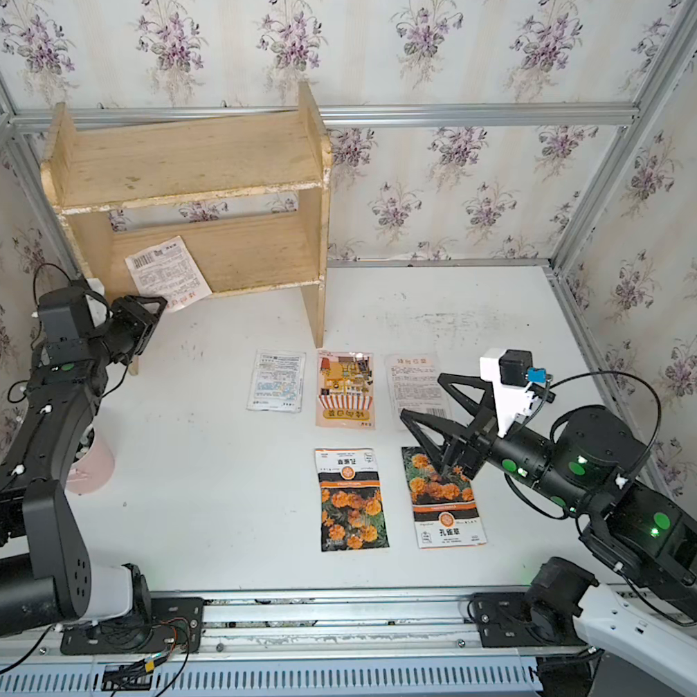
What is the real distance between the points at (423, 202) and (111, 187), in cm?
70.0
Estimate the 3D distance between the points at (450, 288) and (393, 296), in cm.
15.2
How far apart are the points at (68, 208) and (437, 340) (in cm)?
75.5
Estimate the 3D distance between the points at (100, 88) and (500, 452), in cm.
90.7
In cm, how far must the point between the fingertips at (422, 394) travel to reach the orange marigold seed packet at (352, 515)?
32.8
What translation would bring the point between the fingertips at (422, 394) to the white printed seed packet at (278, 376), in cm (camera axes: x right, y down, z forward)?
-19.8, 2.8, 39.1
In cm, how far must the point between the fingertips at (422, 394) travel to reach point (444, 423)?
8.0
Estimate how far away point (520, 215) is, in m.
1.178
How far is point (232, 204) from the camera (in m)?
1.156
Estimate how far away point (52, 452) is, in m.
0.493
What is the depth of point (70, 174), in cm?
75.0
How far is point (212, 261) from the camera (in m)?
0.937
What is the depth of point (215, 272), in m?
0.924
